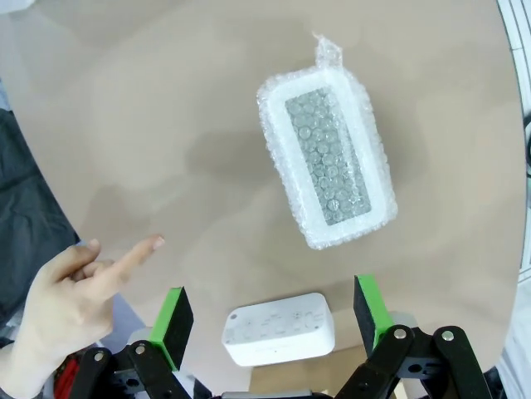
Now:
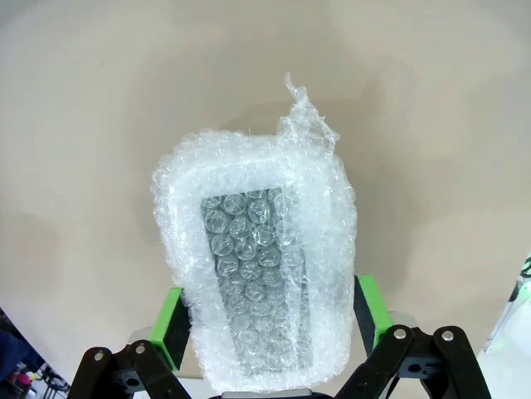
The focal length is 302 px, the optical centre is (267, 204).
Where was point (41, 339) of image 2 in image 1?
[148, 298]
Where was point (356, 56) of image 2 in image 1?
[348, 22]
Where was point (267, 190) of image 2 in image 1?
[317, 89]
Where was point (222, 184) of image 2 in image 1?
[294, 91]
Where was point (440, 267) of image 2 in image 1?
[450, 150]
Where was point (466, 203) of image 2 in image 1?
[450, 97]
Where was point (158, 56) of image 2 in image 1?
[239, 44]
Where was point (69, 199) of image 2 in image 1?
[186, 147]
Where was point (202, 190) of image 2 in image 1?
[285, 95]
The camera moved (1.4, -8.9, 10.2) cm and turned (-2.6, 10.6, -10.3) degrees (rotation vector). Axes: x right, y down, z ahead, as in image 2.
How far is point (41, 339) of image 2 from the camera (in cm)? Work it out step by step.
Match in image 1: (148, 298)
Lens distortion: too large to triangulate
Depth by eye ≈ 27.9 cm
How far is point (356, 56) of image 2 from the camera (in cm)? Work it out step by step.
Match in image 1: (348, 22)
Lens distortion: too large to triangulate
Depth by eye ≈ 13.9 cm
